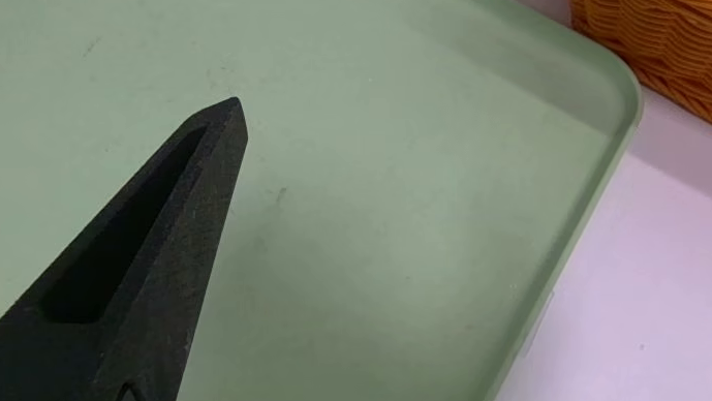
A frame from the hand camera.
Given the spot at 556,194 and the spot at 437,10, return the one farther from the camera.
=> the spot at 437,10
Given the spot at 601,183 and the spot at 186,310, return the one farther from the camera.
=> the spot at 601,183
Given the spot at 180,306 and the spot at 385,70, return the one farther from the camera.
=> the spot at 385,70
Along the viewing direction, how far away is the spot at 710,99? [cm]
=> 29.5 cm
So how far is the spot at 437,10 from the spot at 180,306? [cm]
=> 26.8 cm
